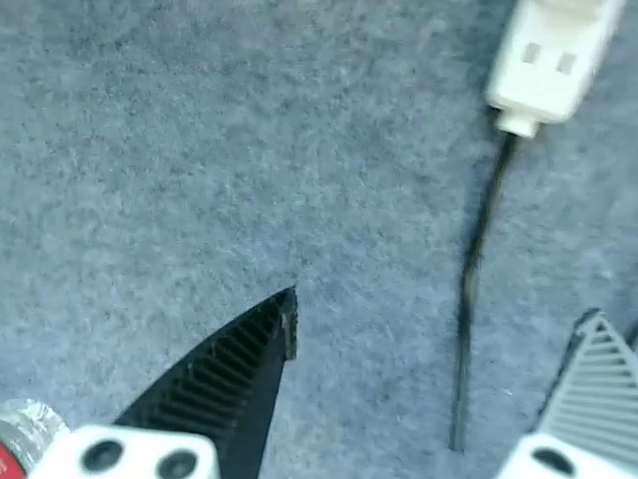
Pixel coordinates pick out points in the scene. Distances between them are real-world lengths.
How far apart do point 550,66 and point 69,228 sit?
0.223 metres

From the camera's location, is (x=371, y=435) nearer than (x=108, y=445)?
No

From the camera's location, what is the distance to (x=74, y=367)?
24.6 cm

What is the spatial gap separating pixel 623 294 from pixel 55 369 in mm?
277

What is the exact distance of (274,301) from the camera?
12.6 cm

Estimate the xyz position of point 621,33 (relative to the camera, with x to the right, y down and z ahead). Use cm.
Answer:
(11.0, -7.5, 16.8)

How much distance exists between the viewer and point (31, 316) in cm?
24.6

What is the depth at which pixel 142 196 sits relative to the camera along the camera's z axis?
0.720 ft

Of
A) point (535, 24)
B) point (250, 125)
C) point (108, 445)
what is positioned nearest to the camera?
point (108, 445)

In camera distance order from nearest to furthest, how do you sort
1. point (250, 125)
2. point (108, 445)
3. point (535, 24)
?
point (108, 445)
point (535, 24)
point (250, 125)

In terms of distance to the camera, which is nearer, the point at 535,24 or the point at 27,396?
the point at 535,24

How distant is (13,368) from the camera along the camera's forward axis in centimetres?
25.5

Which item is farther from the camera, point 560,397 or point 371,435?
point 371,435

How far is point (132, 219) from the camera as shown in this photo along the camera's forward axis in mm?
223

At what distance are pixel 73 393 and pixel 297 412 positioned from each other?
0.126m

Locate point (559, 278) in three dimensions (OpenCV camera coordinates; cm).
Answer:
(9.7, 1.6, 18.6)

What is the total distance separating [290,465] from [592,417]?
174 mm

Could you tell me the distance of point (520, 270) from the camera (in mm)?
188

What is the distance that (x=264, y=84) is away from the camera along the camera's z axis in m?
0.198

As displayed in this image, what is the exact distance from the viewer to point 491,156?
0.183 m

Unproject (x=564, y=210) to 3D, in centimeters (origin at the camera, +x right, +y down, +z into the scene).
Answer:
(9.6, -1.1, 18.1)

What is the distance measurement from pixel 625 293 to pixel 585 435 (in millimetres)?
124

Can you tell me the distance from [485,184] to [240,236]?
0.109 meters
